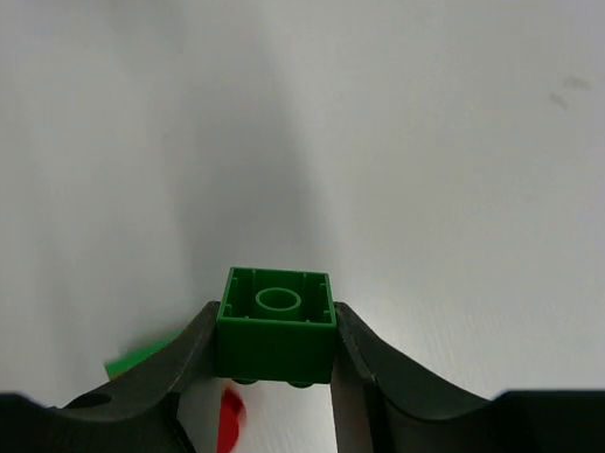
How far away from the viewer does point (x=499, y=273) sit? No need to be exact. Answer in a sentence. -> The distance between the lens and point (x=499, y=273) is 29 cm.
depth of the single green brick at (x=278, y=325)
No need to be exact. Answer in a sentence. -> From the lens, the single green brick at (x=278, y=325) is about 12 cm away.
Estimate the distance from the camera to point (x=414, y=16). No need to be exact. Answer in a sentence. -> From the look of it, point (x=414, y=16) is 31 cm from the camera.
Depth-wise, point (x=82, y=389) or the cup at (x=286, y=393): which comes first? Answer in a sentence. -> I can't tell, because I don't see any cup.
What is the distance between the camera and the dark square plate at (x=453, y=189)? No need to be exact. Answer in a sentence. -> No dark square plate in view, so I can't say.
